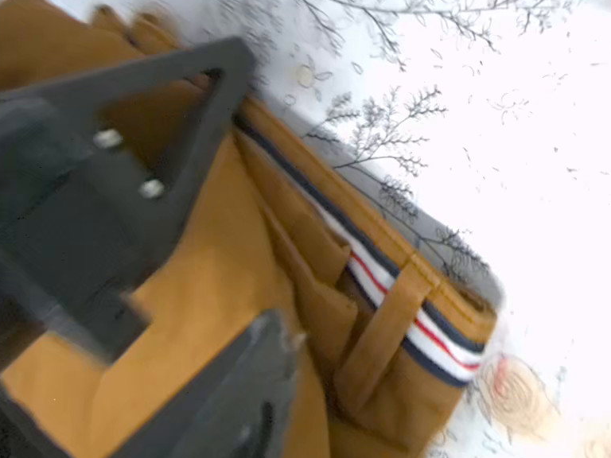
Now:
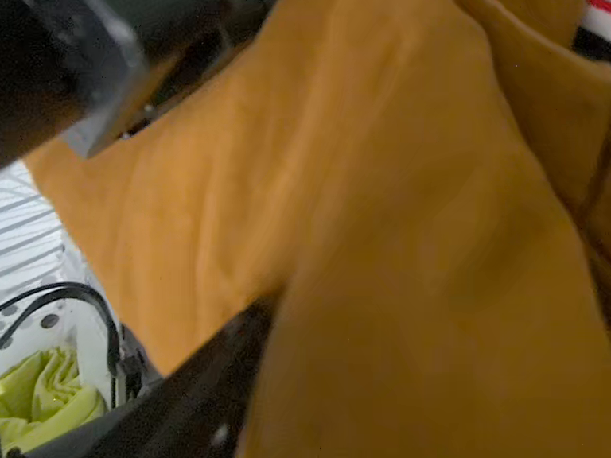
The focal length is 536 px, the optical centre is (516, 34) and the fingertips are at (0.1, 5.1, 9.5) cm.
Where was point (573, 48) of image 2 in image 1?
[337, 286]
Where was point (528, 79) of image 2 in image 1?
[313, 306]
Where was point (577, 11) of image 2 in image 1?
[343, 263]
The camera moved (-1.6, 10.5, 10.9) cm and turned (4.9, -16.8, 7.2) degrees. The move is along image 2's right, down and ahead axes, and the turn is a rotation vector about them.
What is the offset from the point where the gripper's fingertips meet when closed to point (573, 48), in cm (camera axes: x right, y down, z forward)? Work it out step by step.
In image 1: (337, 286)
Lens distortion: small, but non-square pixels can throw off triangulation
Estimated depth ≈ 10.5 cm
Right of the camera = (x − centre x) × depth / focal length = (573 − 516) × 10.5 / 536 = 1.1 cm
Down from the camera = (y − centre y) × depth / focal length = (48 − 34) × 10.5 / 536 = 0.3 cm
Offset = (right, down, depth) − fingertips = (1.1, 0.3, 10.5) − (0.1, 5.1, 9.5) = (1.0, -4.8, 1.0) cm
Between the fingers? no
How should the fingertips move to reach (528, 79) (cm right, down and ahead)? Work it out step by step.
In image 1: (313, 306)
Lens distortion: small, but non-square pixels can throw off triangulation
Estimated depth ≈ 9.9 cm
Right of the camera = (x − centre x) × depth / focal length = (528 − 516) × 9.9 / 536 = 0.2 cm
Down from the camera = (y − centre y) × depth / focal length = (79 − 34) × 9.9 / 536 = 0.8 cm
Offset = (right, down, depth) − fingertips = (0.2, 0.8, 9.9) − (0.1, 5.1, 9.5) = (0.1, -4.3, 0.4) cm
Between the fingers? no
